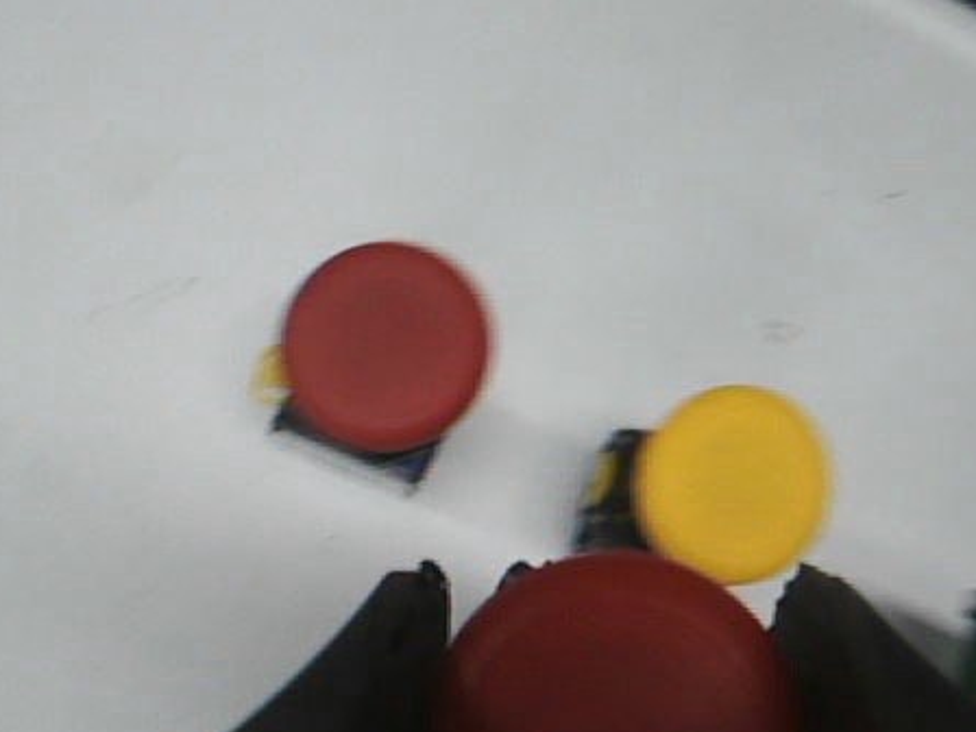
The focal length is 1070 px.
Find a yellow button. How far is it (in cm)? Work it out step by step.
Position in the image: (730, 489)
Endpoints: (648, 439), (821, 522)
Apparent size = sqrt((821 - 648)^2 + (522 - 439)^2) = 192 px
Actual size ≈ 3.6 cm
Distance = focal length * actual size / apparent size = 1070 * 3.6 / 192 = 20.1 cm
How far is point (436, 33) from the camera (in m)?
0.29
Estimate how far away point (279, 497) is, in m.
0.26
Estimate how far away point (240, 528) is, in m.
0.25
